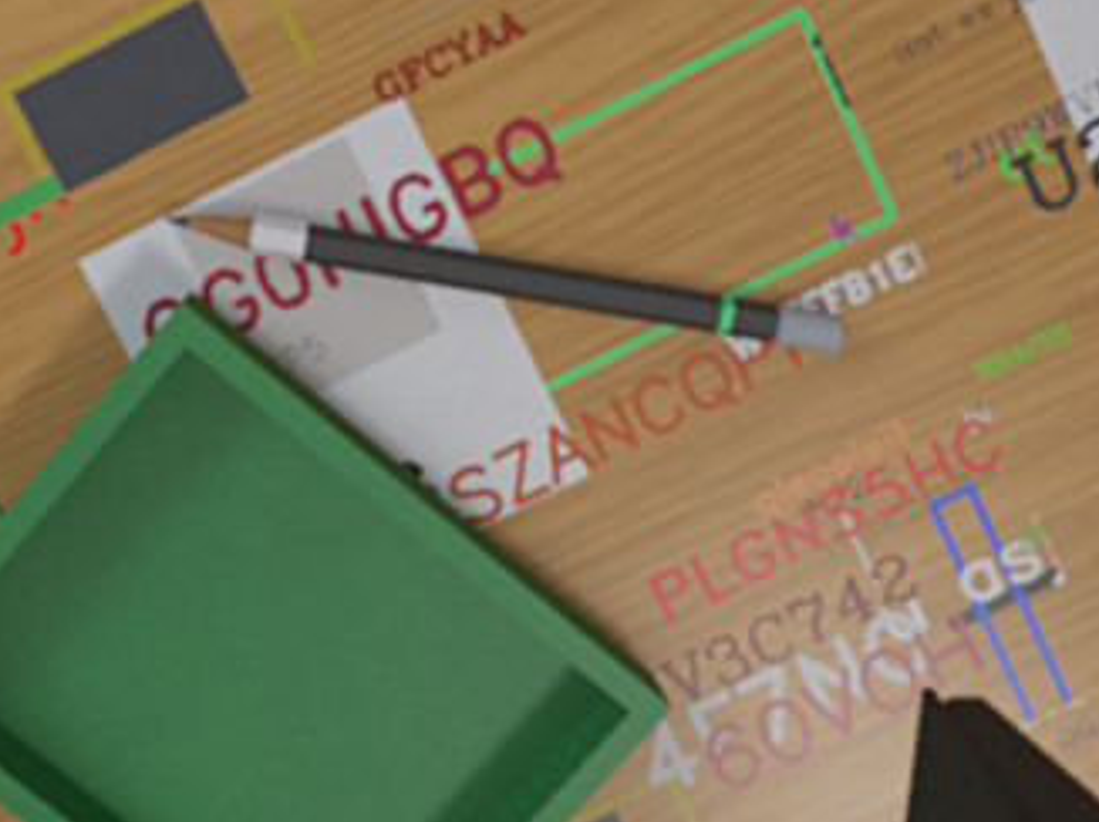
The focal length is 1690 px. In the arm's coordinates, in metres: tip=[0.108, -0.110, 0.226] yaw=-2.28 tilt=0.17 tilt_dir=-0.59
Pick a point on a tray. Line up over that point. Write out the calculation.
Tray: pixel (268, 685)
Spot straight below the gripper: (304, 323)
Offset right in the picture ~ -0.007 m
Offset up in the picture ~ -0.068 m
Picture right, in the arm's axes = (cos(yaw), sin(yaw)) = (cos(-2.28), sin(-2.28)) = (-0.651, -0.759)
Picture up, in the arm's axes = (-sin(yaw), cos(yaw)) = (0.759, -0.651)
Move = offset right * picture right + offset up * picture up = -0.007 * (-0.651, -0.759) + (-0.068) * (0.759, -0.651) = (-0.047, 0.050) m
Target = tip + move = (0.108, -0.110) + (-0.047, 0.050) = (0.061, -0.060) m
Length of the move = sqrt((-0.047)**2 + 0.050**2) = 0.069 m
Lined up before the move (within 0.02 m)? 0.069 >= 0.02, so no
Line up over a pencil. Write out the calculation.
Pencil: pixel (524, 281)
Spot straight below the gripper: (304, 323)
Offset right in the picture ~ 0.040 m
Offset up in the picture ~ 0.009 m
Picture right, in the arm's axes = (cos(yaw), sin(yaw)) = (cos(-2.28), sin(-2.28)) = (-0.651, -0.759)
Picture up, in the arm's axes = (-sin(yaw), cos(yaw)) = (0.759, -0.651)
Move = offset right * picture right + offset up * picture up = 0.040 * (-0.651, -0.759) + 0.009 * (0.759, -0.651) = (-0.019, -0.036) m
Target = tip + move = (0.108, -0.110) + (-0.019, -0.036) = (0.089, -0.146) m
Length of the move = sqrt((-0.019)**2 + (-0.036)**2) = 0.041 m
Lined up before the move (within 0.02 m)? 0.041 >= 0.02, so no
